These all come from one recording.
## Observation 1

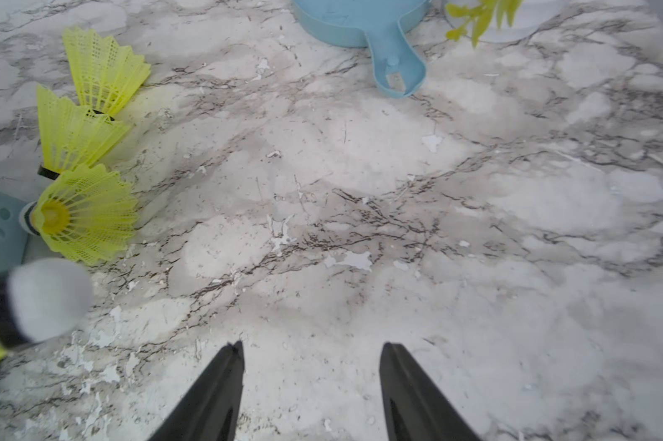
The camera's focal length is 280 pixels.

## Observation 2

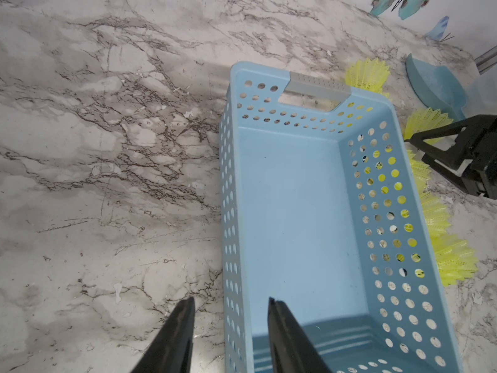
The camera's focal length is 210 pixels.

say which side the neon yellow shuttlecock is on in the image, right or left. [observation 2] Right
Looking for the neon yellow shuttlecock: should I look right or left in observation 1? Left
